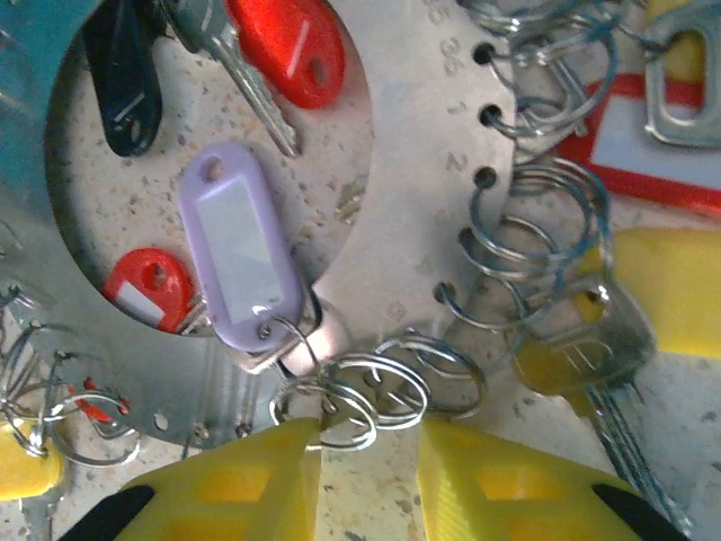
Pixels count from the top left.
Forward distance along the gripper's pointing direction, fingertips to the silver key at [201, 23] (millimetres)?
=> 48 millimetres.
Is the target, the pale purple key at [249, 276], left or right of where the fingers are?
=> Left.
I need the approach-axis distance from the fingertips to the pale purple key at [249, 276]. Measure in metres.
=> 0.019 metres.
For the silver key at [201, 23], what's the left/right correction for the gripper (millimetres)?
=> 39 millimetres left.
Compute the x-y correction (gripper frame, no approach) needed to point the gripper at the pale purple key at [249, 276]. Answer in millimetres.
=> 26 millimetres left and 29 millimetres up.
